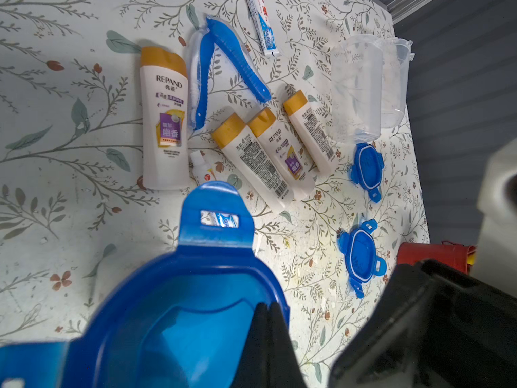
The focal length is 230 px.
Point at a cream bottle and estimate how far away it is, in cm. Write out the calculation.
Pixel: (303, 117)
Opposite edges: (291, 97), (334, 171)
Apparent size = sqrt((334 - 291)^2 + (171 - 97)^2) = 86 px
Actual size: about 11.8 cm
Depth = focal length * actual size / apparent size = 230 * 11.8 / 86 = 31.6 cm
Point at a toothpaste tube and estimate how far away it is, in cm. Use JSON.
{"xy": [266, 34], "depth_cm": 30.3}
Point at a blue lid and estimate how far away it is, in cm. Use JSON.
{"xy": [357, 247], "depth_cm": 39.2}
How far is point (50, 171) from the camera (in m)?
0.168
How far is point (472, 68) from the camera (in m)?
0.534
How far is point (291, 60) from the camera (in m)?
0.343
